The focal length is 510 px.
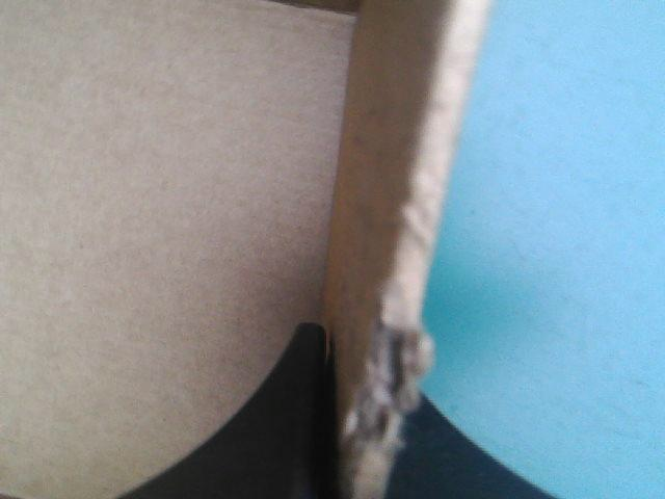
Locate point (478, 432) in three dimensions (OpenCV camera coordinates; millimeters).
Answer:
(46, 65, 161)

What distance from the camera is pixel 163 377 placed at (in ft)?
0.54

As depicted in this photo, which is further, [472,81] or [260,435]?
[472,81]

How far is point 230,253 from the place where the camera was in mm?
157

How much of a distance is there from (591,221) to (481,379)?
5.8 centimetres

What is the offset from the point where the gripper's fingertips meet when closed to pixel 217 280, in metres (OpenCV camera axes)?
(-0.036, -0.015, 0.036)

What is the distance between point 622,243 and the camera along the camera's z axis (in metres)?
0.15

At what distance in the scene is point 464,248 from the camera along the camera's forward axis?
0.16 m

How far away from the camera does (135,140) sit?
157 millimetres

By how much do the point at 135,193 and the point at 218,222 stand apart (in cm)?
2.7

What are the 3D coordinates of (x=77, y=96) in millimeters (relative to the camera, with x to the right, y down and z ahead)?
(-77, -39, 157)

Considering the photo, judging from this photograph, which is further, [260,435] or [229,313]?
[229,313]

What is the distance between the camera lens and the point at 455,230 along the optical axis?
157mm

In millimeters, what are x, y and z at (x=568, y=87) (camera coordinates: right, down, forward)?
(68, -40, 149)

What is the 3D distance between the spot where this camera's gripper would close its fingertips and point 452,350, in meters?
0.05

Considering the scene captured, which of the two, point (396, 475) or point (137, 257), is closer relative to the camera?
point (396, 475)

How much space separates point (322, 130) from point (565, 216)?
0.08 meters

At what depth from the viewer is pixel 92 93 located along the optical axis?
0.16m

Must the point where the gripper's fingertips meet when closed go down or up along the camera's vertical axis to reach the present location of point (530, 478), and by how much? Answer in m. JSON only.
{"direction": "down", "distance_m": 0.046}

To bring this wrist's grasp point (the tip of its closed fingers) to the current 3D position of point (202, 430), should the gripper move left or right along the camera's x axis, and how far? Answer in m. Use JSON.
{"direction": "left", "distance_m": 0.042}

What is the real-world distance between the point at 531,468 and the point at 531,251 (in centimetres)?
6.8

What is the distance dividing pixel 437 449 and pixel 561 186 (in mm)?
105

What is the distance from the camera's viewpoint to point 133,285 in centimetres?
16.2

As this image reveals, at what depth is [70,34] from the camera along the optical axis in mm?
155

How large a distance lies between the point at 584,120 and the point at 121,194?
0.458 feet
